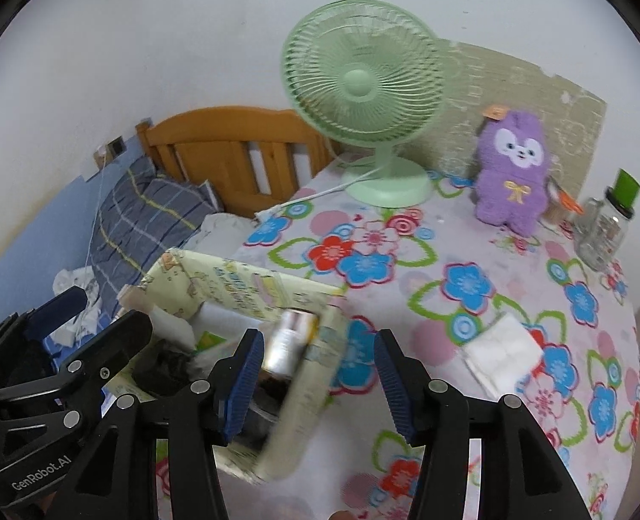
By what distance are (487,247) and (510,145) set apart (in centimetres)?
17.4

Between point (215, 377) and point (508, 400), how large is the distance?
10.1 cm

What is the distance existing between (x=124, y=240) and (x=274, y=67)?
28.50 inches

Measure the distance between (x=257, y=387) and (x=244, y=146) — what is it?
2.281 feet

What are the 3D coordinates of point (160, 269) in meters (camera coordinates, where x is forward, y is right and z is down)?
(0.240, -0.167, 0.009)

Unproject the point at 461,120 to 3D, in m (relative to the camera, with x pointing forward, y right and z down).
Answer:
(0.399, 0.269, -0.268)

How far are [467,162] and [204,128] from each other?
74.0 cm

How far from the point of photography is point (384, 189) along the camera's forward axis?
41.9 centimetres

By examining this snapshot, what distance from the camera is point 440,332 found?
260 millimetres

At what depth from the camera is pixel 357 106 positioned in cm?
27.9

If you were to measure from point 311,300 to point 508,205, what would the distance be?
348 millimetres

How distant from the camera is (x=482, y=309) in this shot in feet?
0.887

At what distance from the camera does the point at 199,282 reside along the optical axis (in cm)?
26.7

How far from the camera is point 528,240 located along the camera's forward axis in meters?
0.338

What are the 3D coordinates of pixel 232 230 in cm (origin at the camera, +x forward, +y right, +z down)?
(54.3, -18.9, -6.4)

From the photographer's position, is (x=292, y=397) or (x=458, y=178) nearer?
(x=292, y=397)

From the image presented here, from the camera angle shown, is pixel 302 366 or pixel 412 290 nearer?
pixel 302 366

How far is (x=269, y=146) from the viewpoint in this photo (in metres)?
0.644

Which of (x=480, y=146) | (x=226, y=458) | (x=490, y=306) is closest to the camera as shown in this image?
(x=226, y=458)

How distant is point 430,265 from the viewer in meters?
0.326

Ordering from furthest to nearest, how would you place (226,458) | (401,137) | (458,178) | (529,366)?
(458,178), (401,137), (529,366), (226,458)

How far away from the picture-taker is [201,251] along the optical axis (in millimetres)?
533
